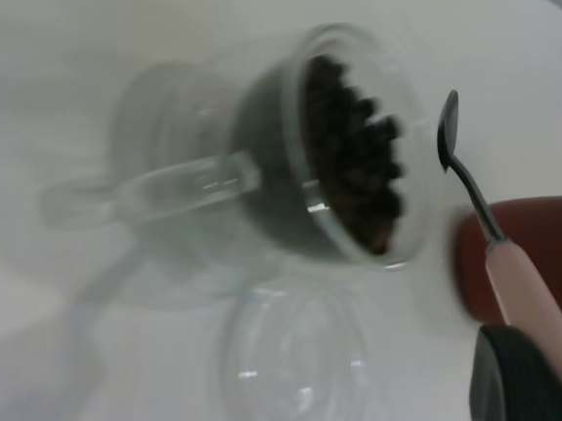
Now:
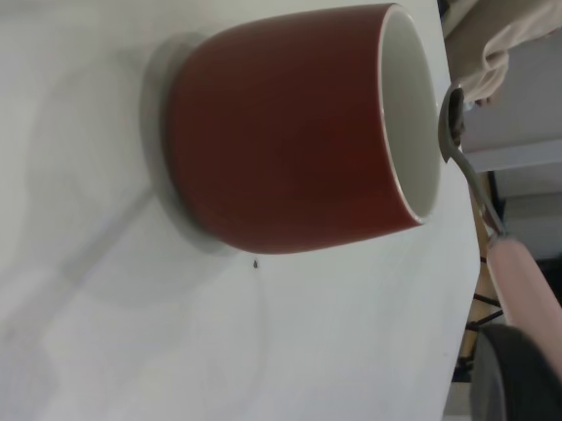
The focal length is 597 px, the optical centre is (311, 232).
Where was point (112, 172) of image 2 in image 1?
[433, 270]
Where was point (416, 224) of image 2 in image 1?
out of view
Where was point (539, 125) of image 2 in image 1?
out of view
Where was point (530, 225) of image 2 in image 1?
out of view
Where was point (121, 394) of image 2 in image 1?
[427, 386]
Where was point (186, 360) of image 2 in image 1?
[454, 387]
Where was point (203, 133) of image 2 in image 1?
[482, 256]
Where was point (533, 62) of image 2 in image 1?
out of view
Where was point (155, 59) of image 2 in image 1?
[454, 219]
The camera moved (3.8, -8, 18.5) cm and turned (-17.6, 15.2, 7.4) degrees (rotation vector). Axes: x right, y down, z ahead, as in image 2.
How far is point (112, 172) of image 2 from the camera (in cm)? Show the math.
Same point in image 1: (433, 270)
Lens distortion: small
With the camera's turn undone = (433, 270) rotated by (17.6, -15.2, -7.4) degrees = (265, 78)
Shift in x = 265 - 112 = 153 px
Pixels from centre = 265 - 311 = -46 px
Depth = (focal length * move right - pixels from centre * move ahead) / shift = (597 * 3.8 - (-46) * 18.5) / 153 = (2268.6 - (-851)) / 153 = 3119.6 / 153 = 20.4 cm
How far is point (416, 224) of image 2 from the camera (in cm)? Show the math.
Same point in image 1: out of view, so can't triangulate
Depth by eye: about 21.2 cm
